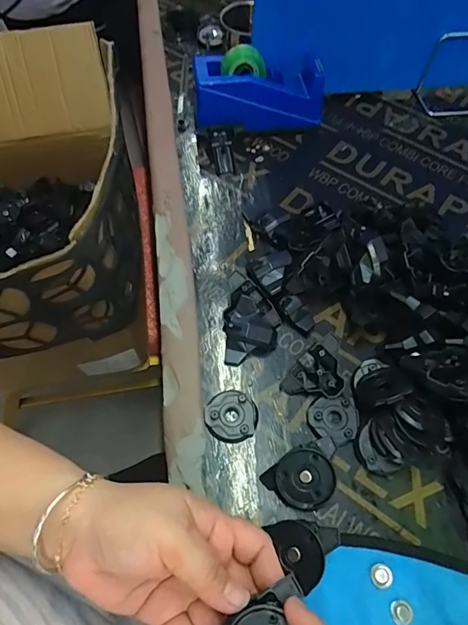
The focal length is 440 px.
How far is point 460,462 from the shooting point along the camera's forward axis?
1.093ft

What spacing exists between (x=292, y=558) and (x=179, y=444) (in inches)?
4.46

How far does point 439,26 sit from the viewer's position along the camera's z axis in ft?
1.720

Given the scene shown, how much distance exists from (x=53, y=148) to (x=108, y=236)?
32.9cm

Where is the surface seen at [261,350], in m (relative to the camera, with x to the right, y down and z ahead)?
(0.025, 0.033, 0.392)

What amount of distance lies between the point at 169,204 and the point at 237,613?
35.5 centimetres

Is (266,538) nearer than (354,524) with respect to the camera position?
Yes

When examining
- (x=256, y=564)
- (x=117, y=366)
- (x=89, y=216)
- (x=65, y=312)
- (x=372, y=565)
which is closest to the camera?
(x=256, y=564)

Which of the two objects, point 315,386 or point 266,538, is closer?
point 266,538

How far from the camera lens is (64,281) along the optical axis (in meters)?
0.438

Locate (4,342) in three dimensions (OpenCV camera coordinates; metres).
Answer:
(-0.254, 0.033, 0.488)

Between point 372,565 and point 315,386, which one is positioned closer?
point 372,565

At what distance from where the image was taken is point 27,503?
9.97 inches

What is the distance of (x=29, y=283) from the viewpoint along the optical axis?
0.418m

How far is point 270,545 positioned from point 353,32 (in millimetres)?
537

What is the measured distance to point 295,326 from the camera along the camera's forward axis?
401 mm

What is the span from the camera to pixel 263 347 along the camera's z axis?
1.260 ft

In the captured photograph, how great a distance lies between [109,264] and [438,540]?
0.391 meters

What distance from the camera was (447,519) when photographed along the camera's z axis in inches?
13.07

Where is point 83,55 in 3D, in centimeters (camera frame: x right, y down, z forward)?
(-23.1, -39.6, 68.0)

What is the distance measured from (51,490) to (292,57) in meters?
0.493

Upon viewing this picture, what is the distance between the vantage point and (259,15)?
17.53 inches

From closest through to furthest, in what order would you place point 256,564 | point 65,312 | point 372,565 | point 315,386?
1. point 256,564
2. point 372,565
3. point 315,386
4. point 65,312
